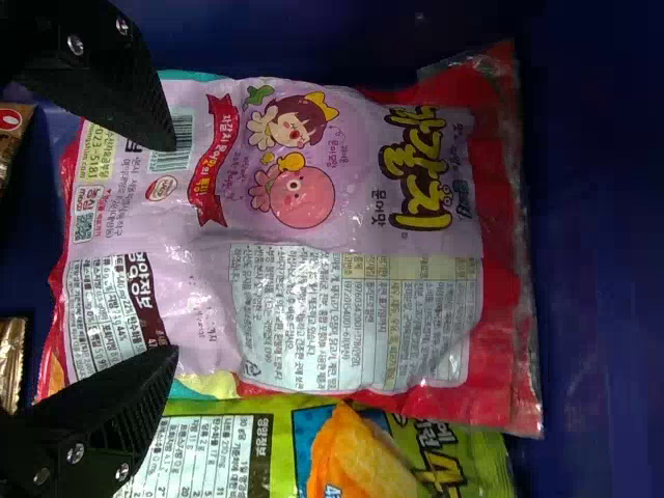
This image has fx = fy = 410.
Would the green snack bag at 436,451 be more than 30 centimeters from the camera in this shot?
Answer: no
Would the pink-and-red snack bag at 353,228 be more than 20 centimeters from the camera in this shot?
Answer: no
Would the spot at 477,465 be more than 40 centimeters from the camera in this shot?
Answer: no
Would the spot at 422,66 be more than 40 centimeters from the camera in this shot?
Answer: no
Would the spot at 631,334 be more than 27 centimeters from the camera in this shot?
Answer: no
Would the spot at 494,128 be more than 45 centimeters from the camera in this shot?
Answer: no
